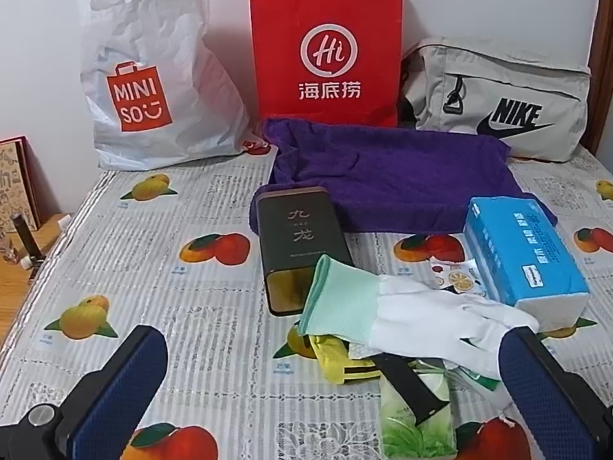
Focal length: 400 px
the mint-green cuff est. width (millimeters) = 58
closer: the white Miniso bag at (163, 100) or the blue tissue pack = blue tissue pack
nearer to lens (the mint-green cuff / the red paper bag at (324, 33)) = mint-green cuff
